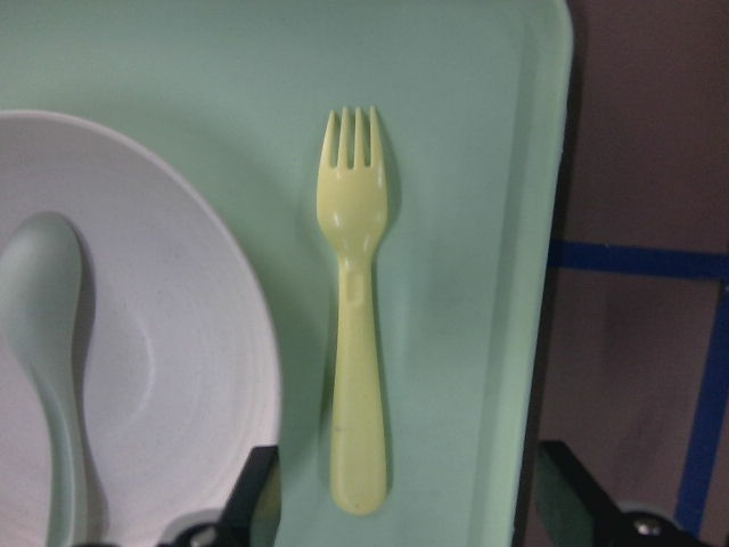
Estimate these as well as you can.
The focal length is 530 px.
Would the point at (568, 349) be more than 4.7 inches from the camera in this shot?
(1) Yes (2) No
(1)
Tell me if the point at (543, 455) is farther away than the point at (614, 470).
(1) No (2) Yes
(1)
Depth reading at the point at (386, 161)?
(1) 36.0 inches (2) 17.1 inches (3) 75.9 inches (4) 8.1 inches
(4)
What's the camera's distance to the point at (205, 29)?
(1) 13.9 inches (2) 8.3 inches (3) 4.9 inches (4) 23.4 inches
(2)
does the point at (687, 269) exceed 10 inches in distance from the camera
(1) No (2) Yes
(1)
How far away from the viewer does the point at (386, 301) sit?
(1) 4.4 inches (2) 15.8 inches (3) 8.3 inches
(3)
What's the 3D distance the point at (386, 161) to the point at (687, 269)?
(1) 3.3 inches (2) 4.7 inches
(2)
